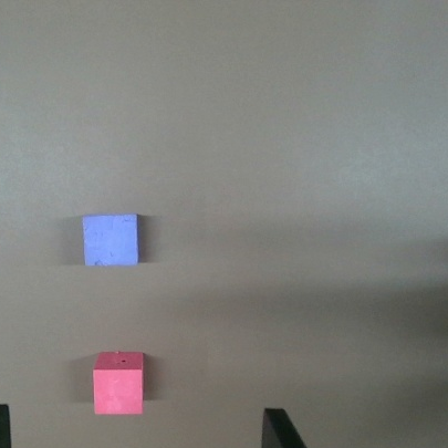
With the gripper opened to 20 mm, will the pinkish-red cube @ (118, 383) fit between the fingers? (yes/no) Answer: no
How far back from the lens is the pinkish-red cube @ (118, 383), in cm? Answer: Around 52.6 cm.
